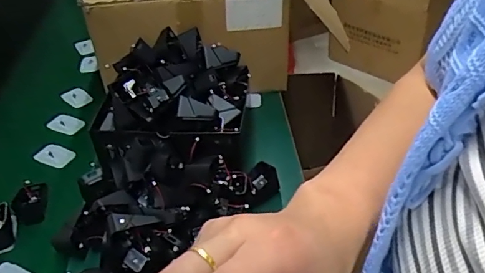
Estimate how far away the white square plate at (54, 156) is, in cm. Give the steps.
Opposite edges: (33, 157), (76, 153)
Real size ≈ 7.8 cm
Size in the image = √((76 - 33)² + (157 - 153)²) = 43 px
Focal length ≈ 450 px
Depth = focal length × real size / size in the image = 450 × 7.8 / 43 = 81.6 cm
